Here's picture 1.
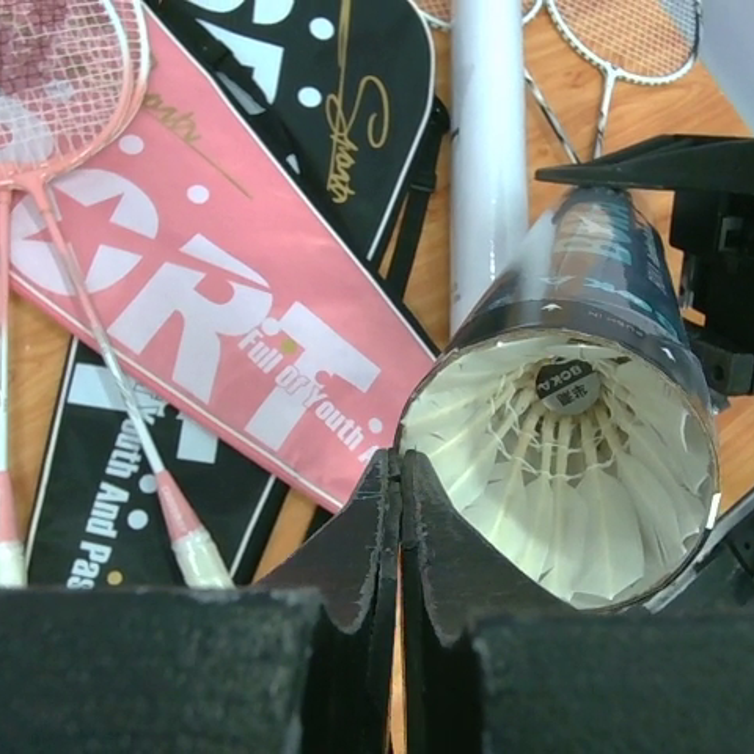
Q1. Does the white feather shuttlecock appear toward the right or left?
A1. right

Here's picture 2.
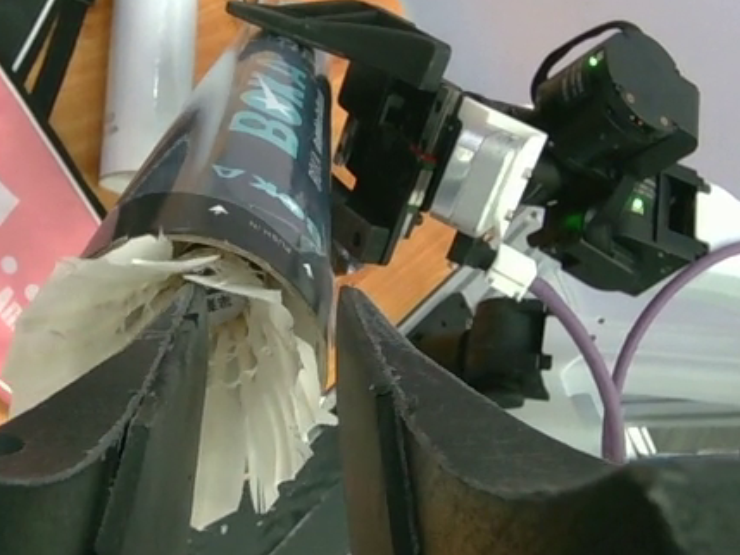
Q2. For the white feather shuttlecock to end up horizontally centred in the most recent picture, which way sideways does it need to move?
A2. right

